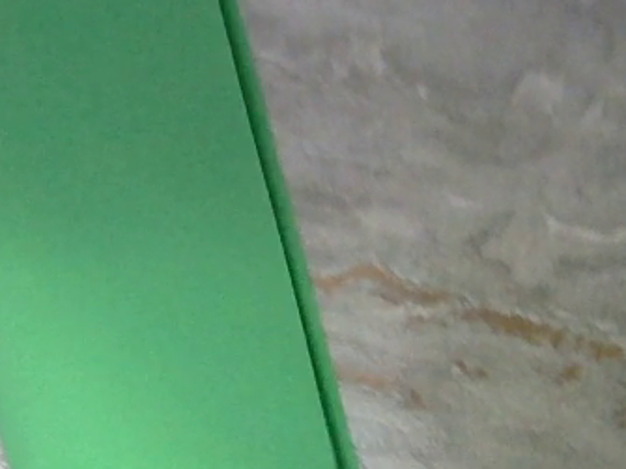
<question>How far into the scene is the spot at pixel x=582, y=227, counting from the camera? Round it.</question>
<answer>8 centimeters</answer>
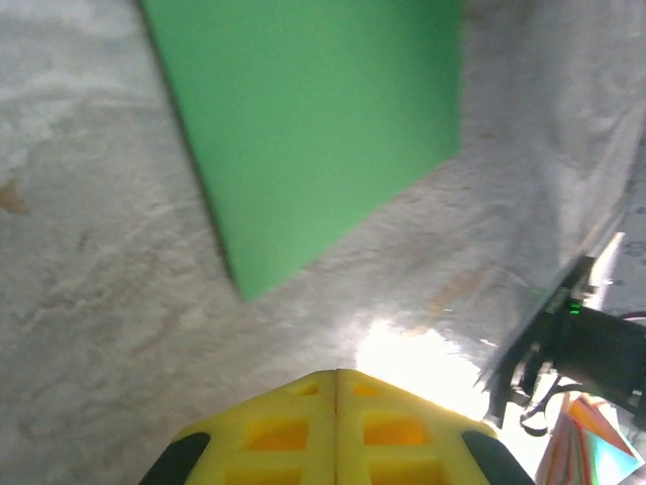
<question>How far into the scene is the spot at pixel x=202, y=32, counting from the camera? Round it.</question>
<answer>7 centimeters</answer>
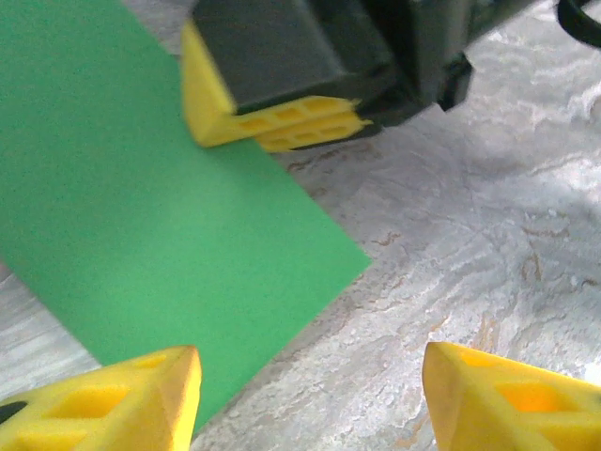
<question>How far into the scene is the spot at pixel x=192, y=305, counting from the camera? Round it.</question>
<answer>13 centimeters</answer>
